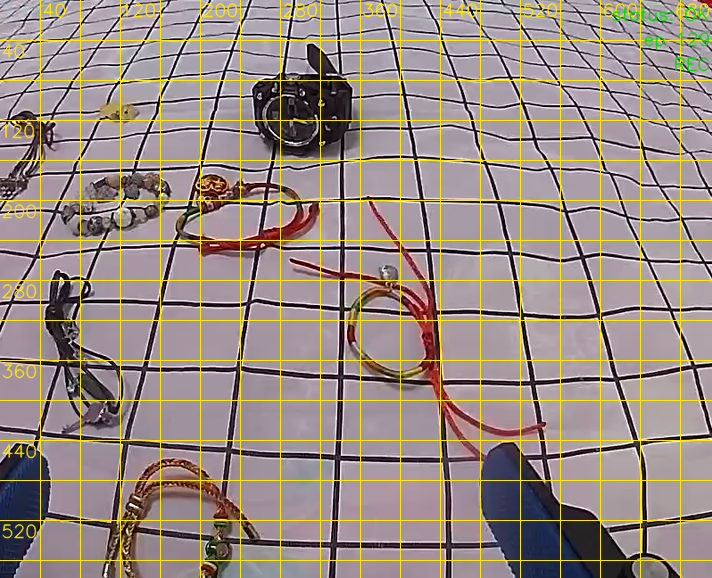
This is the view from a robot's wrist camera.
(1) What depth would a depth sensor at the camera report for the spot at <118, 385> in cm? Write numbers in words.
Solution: Twenty-three centimetres.
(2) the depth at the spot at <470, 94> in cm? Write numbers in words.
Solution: Forty centimetres.
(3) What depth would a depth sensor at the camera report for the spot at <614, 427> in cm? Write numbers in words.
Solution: Twenty-four centimetres.
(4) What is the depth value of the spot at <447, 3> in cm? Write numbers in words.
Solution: Fifty-three centimetres.
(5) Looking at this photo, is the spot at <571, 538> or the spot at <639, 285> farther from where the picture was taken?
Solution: The spot at <639, 285>.
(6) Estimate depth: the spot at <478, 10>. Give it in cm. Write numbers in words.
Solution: Fifty-two centimetres.
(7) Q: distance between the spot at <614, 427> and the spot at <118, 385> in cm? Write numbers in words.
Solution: Twenty-three centimetres.
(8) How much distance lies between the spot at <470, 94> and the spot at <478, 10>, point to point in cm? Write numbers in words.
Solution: Nineteen centimetres.
